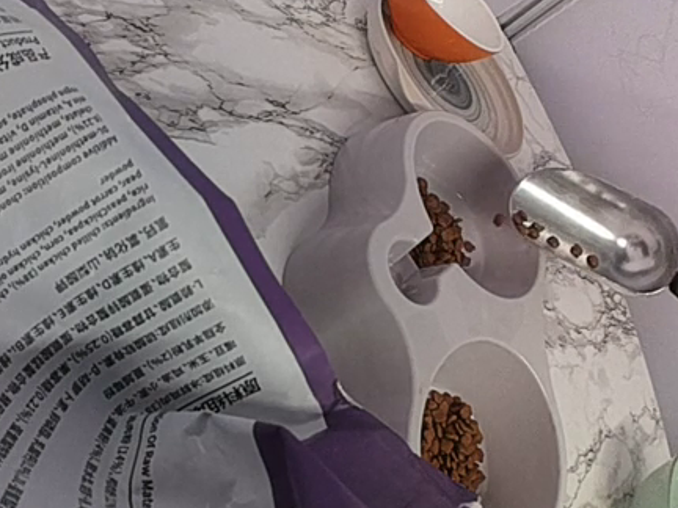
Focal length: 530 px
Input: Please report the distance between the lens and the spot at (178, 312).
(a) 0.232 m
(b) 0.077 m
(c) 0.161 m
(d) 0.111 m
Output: d
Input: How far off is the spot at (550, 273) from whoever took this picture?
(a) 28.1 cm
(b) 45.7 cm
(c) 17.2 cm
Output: b
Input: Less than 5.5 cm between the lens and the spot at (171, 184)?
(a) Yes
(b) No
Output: b
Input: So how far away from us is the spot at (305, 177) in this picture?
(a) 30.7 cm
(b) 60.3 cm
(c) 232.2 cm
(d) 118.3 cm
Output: a
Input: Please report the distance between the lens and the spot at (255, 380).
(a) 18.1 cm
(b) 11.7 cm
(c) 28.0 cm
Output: b
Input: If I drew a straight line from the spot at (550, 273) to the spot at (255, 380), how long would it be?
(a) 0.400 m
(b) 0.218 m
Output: a
